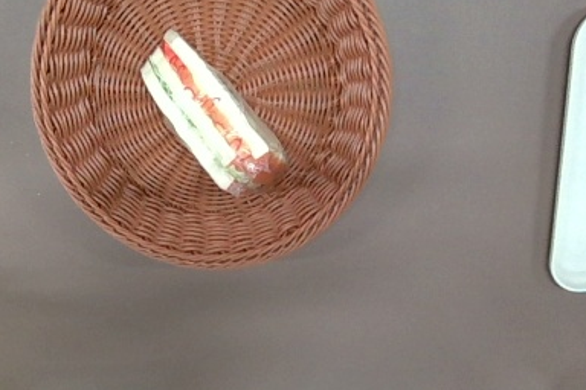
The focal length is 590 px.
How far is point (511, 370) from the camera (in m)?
0.634
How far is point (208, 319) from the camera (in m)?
0.615
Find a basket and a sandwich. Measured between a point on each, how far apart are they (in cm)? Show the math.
Basket: pixel (98, 137), depth ~ 53.2 cm
Sandwich: pixel (211, 115), depth ~ 44.4 cm
Difference in the image plane ~ 10.7 cm
Depth difference = 53.2 - 44.4 = 8.8 cm
Distance = sqrt(difference in the image plane**2 + depth difference**2) = sqrt(10.7**2 + 8.8**2) = 13.9 cm
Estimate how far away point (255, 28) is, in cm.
49.4
